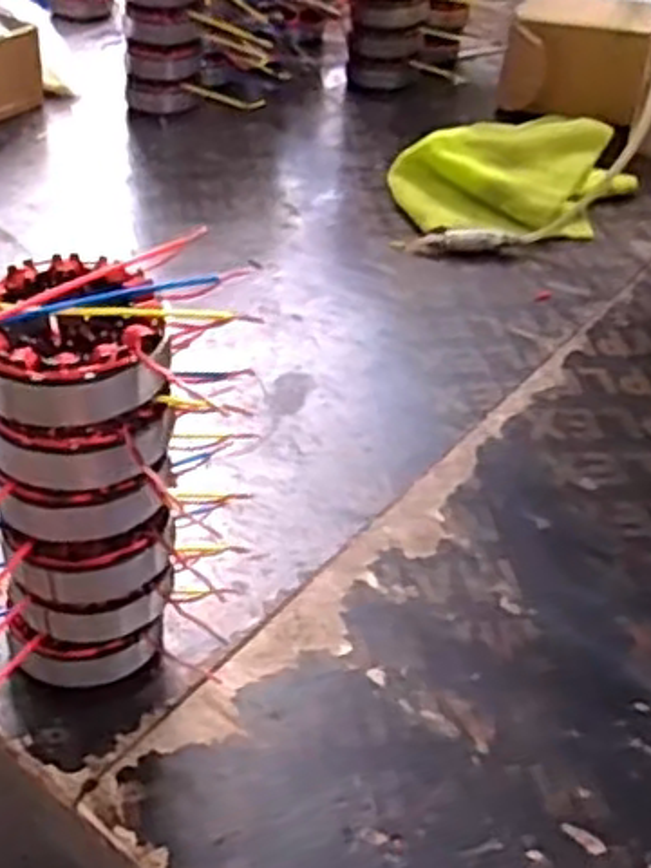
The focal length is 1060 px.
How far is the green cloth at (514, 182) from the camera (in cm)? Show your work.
Edge pixels: (386, 173), (606, 171)
True size ≈ 20.8 cm
Apparent size = sqrt((606 - 386)^2 + (173 - 171)^2) = 220 px
Distance = focal length * true size / apparent size = 1060 * 20.8 / 220 = 100.2 cm
